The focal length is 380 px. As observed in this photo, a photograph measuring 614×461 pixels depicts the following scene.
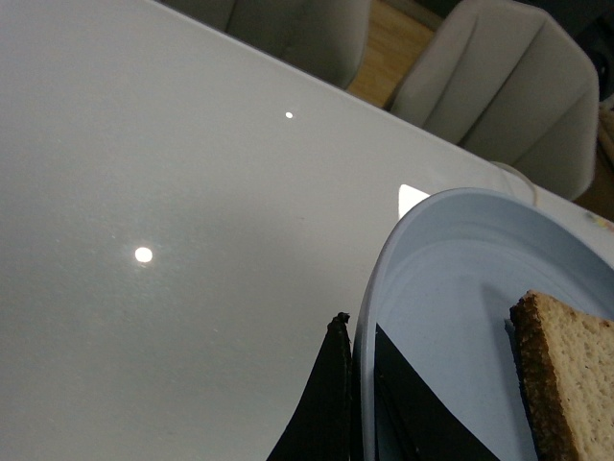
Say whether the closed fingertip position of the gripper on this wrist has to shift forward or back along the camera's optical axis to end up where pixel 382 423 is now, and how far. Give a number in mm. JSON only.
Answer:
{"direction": "back", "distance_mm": 28}

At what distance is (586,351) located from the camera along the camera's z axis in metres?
0.142

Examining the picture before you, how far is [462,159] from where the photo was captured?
25.13 inches

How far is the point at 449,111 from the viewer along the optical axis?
0.771 m

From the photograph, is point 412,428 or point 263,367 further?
point 263,367

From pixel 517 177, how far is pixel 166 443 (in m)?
0.684

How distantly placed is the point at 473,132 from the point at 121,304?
0.777 meters

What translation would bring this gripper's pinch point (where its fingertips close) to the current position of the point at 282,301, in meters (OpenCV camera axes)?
(-0.031, 0.040, 0.257)

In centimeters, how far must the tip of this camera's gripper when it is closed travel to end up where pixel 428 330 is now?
4.4

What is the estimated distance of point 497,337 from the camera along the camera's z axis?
0.144 meters

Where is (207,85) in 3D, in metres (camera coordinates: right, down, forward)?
(-0.124, -0.187, 0.477)

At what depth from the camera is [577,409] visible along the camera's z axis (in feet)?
0.395

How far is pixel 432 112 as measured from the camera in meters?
0.763

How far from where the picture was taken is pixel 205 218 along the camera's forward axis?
37.2 centimetres

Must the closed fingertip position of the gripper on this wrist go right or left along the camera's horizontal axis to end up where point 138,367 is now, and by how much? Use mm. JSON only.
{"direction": "left", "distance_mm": 132}

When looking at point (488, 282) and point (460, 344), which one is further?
point (488, 282)

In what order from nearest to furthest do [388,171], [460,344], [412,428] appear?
1. [412,428]
2. [460,344]
3. [388,171]

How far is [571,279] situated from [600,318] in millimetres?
20

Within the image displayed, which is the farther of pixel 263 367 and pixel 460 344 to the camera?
pixel 263 367

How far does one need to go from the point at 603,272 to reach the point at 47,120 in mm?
443

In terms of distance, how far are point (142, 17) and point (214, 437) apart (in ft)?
1.646

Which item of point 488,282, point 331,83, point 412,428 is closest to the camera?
point 412,428

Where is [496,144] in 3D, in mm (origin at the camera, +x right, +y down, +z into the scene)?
(407, -195, 816)

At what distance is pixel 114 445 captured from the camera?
9.90 inches

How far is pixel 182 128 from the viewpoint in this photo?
42.3 centimetres

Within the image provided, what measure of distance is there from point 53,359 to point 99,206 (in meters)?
0.134

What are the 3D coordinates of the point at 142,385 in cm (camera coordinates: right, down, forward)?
(-11.9, 10.8, 27.5)
